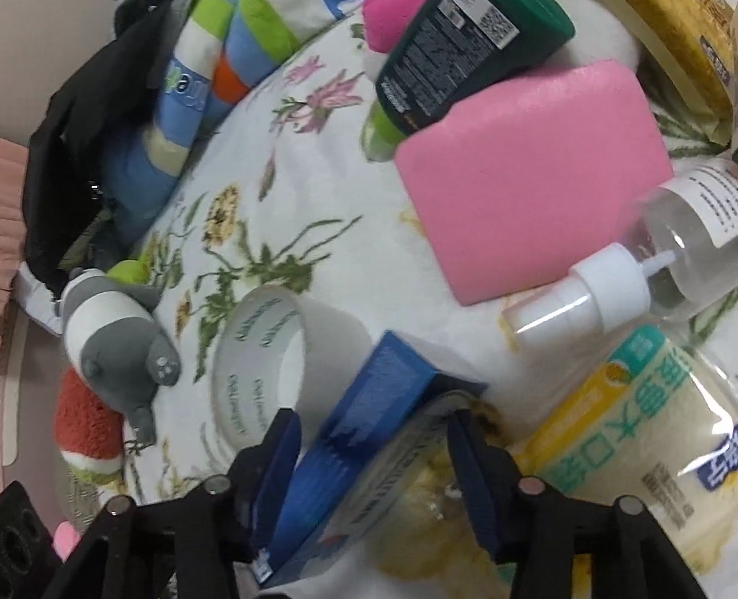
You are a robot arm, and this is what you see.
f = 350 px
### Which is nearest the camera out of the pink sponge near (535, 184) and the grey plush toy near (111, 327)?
the pink sponge

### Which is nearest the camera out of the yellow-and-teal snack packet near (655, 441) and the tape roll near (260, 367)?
the yellow-and-teal snack packet

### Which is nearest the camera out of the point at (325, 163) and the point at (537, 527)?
the point at (537, 527)

